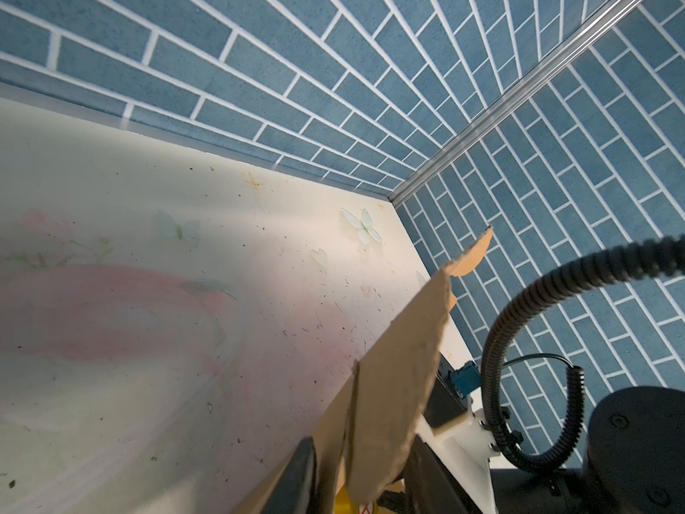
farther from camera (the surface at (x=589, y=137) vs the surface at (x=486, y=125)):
The surface at (x=486, y=125).
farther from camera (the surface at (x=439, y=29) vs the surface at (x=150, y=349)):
The surface at (x=439, y=29).
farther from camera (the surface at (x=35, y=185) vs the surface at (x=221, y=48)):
The surface at (x=221, y=48).
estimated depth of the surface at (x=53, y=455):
17 cm.
